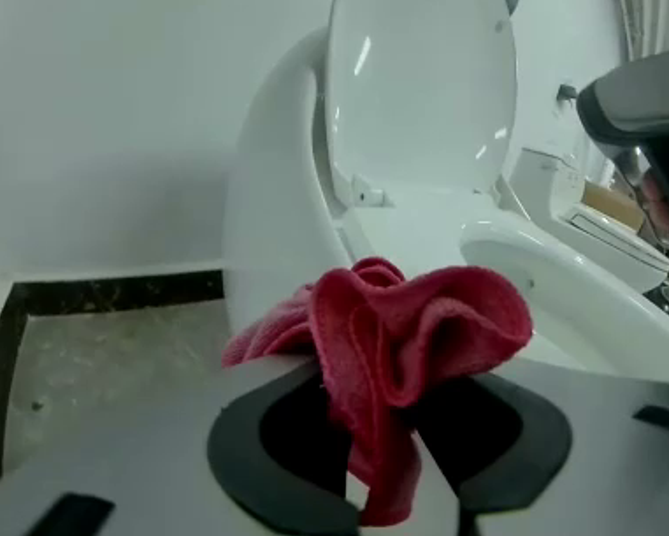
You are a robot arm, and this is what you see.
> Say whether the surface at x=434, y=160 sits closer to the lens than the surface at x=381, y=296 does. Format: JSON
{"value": false}
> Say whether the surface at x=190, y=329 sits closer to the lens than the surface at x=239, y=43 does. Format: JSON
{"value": false}
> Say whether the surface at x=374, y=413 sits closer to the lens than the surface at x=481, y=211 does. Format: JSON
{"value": true}
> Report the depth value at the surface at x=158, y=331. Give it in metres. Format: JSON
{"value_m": 0.549}
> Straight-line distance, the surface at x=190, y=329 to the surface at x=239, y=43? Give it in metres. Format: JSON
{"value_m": 0.582}
